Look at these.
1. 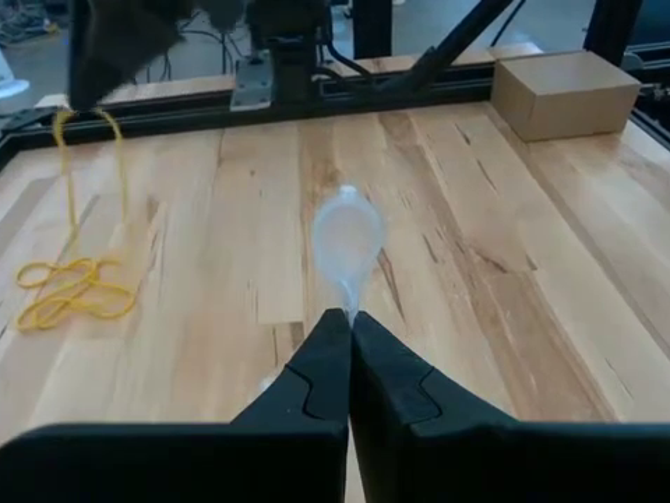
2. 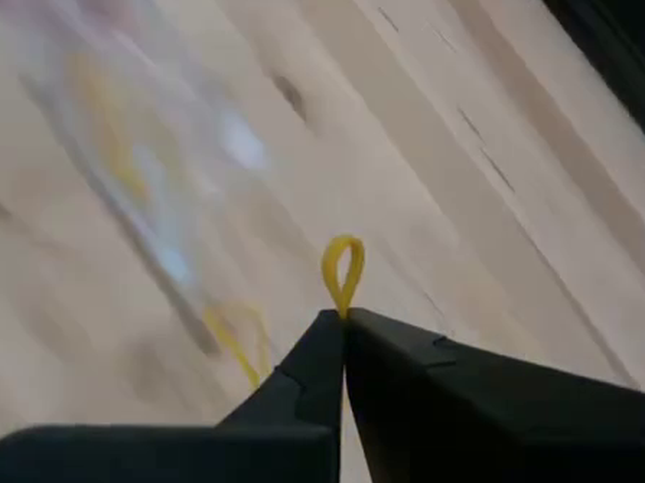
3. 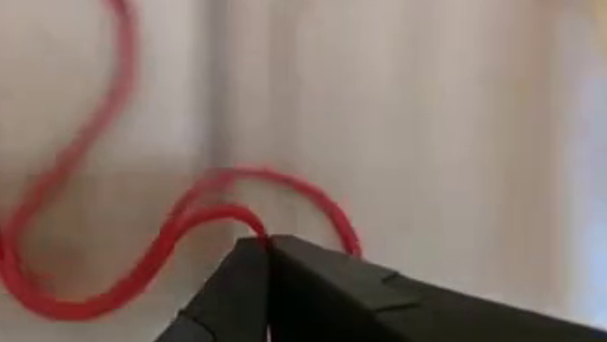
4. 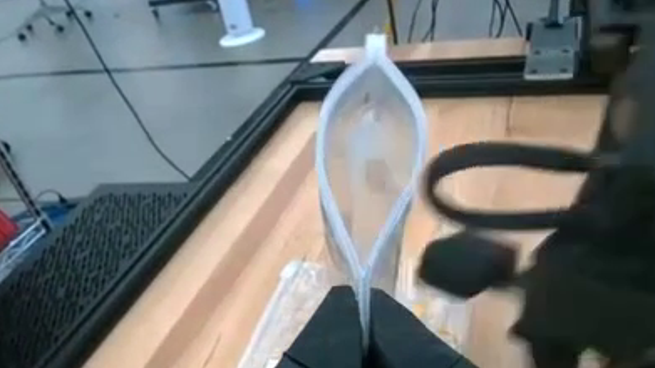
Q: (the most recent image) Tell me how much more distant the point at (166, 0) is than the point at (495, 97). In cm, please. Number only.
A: 394.9
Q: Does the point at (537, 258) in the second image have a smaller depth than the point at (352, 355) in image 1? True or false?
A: False.
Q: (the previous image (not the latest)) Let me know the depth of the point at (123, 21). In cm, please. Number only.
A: 10.8
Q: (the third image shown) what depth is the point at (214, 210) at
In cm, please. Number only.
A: 12.0
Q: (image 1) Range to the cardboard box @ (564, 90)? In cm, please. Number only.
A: 45.4
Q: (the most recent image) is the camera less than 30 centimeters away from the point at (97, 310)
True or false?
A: False.
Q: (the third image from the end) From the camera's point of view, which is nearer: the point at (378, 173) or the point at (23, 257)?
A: point at (23, 257)
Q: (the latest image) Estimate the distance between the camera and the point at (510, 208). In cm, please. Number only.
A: 46.9
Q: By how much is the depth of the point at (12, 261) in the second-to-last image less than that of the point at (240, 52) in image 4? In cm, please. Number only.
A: 337.0
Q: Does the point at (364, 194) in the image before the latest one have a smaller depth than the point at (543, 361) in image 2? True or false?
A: True.
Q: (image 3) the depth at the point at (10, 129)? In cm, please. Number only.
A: 10.1
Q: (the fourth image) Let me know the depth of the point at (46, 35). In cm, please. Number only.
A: 466.6
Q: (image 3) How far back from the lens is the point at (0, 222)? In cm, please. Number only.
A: 10.2
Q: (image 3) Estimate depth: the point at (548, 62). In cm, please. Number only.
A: 15.4
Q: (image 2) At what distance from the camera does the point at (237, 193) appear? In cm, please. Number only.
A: 28.2
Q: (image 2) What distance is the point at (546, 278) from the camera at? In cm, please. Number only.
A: 32.0
